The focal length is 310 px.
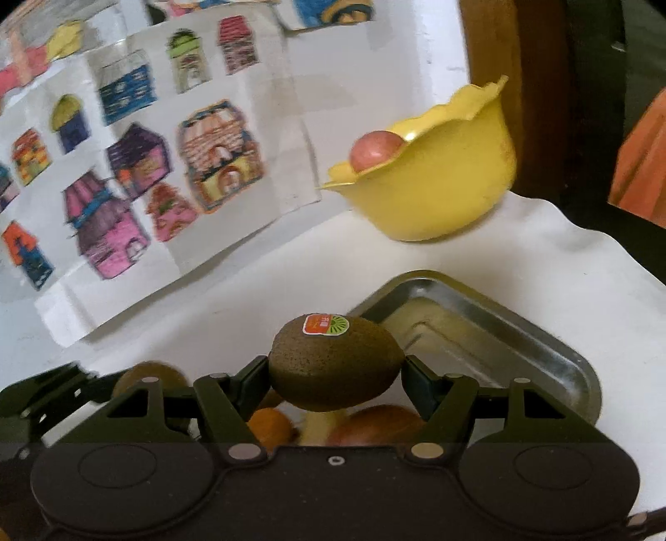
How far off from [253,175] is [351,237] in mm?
128

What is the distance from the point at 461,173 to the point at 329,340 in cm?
17.7

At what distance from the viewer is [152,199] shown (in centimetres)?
25.5

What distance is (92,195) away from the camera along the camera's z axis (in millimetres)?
220

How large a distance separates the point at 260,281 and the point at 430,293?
0.176 metres

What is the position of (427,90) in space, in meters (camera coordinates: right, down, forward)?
(0.132, -0.281, 0.371)

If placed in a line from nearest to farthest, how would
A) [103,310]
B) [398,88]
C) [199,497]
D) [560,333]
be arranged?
[199,497] → [560,333] → [103,310] → [398,88]

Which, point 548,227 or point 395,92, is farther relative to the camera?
point 395,92

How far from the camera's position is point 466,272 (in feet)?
0.887

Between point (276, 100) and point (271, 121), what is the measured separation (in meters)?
0.024

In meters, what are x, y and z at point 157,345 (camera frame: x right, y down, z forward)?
(-0.191, 0.063, 0.291)

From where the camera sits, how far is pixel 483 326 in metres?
0.220

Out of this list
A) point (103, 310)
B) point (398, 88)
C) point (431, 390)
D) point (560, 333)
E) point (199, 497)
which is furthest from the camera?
point (398, 88)

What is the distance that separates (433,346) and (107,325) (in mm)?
343

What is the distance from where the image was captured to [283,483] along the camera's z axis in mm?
48

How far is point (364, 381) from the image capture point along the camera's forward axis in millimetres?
103

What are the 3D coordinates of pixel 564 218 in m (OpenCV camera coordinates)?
(0.264, -0.078, 0.282)

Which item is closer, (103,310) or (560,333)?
(560,333)

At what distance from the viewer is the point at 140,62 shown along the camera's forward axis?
0.603ft

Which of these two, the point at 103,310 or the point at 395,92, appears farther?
the point at 395,92

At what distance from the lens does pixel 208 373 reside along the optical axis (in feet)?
0.830

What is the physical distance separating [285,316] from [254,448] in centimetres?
23.0

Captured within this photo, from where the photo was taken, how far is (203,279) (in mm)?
334
